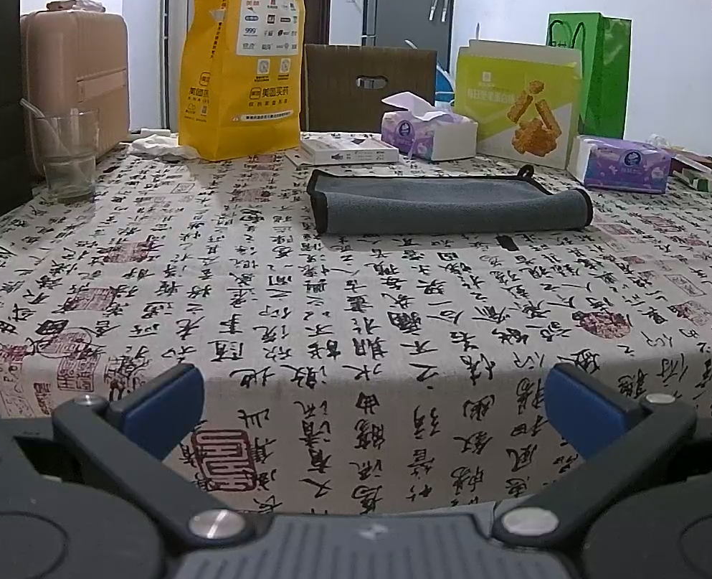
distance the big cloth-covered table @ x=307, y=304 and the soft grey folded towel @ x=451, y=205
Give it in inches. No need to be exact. 8 inches
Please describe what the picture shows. A gripper faces a table covered with a cloth printed with Chinese characters, on which a folded grey cloth lies in front of assorted bags, boxes and tissue packs.
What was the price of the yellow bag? The photograph cannot show that.
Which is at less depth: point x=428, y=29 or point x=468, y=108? point x=468, y=108
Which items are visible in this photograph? A folded grey cloth, a clear glass, a yellow bag, purple tissue packs, boxes, a green bag and a pink case are visible.
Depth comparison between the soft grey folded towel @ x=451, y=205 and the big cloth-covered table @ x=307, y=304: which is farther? the soft grey folded towel
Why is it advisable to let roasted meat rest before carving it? Resting helps the meat retain its juices when it is cut.
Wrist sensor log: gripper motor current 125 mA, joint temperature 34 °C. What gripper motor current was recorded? 125 mA.
